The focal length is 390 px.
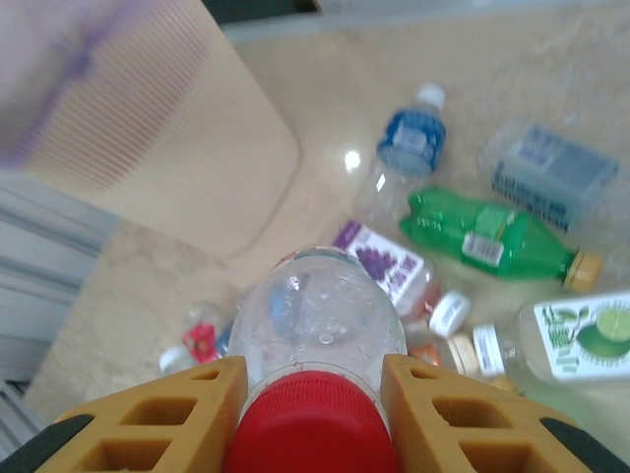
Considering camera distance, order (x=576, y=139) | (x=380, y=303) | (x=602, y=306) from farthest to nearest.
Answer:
(x=576, y=139), (x=602, y=306), (x=380, y=303)

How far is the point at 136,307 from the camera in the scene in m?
0.563

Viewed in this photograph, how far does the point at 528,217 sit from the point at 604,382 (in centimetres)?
13.6

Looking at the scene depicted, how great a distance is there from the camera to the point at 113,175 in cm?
33.1

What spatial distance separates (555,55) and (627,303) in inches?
11.22

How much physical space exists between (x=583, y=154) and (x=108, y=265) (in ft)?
2.137

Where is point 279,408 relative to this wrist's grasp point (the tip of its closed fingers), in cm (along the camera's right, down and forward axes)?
(-0.7, -0.3, -2.5)

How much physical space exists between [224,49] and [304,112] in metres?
0.199

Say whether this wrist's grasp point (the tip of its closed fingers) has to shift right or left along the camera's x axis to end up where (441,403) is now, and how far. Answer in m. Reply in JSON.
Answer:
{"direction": "right", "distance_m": 0.023}

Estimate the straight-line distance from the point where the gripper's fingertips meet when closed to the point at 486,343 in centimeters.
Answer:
25.2

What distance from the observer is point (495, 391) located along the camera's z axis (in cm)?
7.2

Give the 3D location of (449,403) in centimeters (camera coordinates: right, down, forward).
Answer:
(2.5, 3.1, 7.0)

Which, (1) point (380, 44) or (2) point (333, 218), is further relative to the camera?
(1) point (380, 44)

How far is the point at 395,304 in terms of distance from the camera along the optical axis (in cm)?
34.5

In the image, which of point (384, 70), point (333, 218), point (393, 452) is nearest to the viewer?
point (393, 452)

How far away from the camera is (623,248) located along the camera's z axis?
1.039 feet

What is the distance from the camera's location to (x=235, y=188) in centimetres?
43.1

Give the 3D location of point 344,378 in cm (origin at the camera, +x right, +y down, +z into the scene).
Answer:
(0.6, 2.9, 7.9)

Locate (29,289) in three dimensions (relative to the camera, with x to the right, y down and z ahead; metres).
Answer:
(-0.473, 0.092, 0.641)

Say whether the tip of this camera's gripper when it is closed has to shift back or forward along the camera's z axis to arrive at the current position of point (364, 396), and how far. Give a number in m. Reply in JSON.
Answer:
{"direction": "back", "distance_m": 0.018}

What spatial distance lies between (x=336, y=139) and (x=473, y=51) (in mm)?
196

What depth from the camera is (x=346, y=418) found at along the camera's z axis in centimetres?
6.8

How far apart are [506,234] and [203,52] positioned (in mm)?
306

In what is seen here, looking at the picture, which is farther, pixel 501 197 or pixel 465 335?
pixel 501 197

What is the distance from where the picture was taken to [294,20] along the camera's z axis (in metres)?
0.669

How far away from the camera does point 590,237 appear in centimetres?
32.6

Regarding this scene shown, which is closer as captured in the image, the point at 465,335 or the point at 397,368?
the point at 397,368
